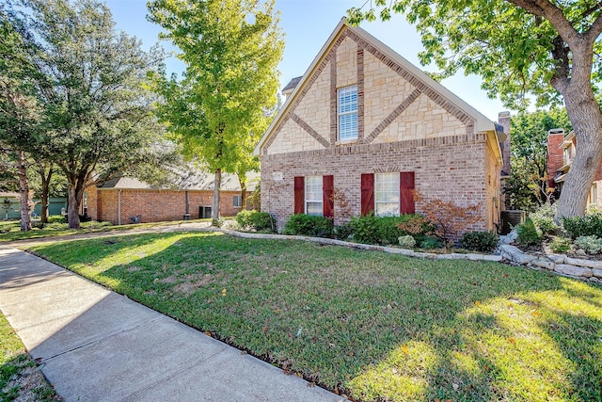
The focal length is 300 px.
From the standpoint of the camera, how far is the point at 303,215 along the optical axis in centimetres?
1120

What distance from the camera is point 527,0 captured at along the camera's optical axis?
833cm

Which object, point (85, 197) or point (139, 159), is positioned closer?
point (139, 159)

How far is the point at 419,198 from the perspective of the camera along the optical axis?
912 cm

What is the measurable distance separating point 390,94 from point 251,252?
271 inches

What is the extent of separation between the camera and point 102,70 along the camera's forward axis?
52.2 feet

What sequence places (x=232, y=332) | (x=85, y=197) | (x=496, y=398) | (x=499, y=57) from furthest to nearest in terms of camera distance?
1. (x=85, y=197)
2. (x=499, y=57)
3. (x=232, y=332)
4. (x=496, y=398)

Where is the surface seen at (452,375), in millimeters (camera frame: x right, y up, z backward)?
(1500, -1718, -2922)

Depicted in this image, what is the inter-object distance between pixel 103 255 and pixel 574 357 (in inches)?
412

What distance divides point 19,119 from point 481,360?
62.0 feet

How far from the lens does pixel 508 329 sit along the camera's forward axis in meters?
3.75

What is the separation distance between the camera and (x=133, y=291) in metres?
5.78

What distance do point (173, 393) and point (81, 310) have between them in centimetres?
330

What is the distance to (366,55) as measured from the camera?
10.5m

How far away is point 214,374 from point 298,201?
29.8 ft

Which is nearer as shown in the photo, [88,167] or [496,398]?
[496,398]

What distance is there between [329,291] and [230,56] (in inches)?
489

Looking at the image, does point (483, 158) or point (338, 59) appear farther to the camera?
point (338, 59)

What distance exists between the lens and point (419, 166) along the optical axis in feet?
31.0

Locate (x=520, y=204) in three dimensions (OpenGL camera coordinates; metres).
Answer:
(17.02, -0.29, -22.94)

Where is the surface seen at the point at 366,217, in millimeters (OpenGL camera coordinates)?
(2118, -548, -9586)

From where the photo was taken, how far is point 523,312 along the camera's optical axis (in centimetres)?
424

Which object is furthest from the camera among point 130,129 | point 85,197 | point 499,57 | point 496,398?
point 85,197
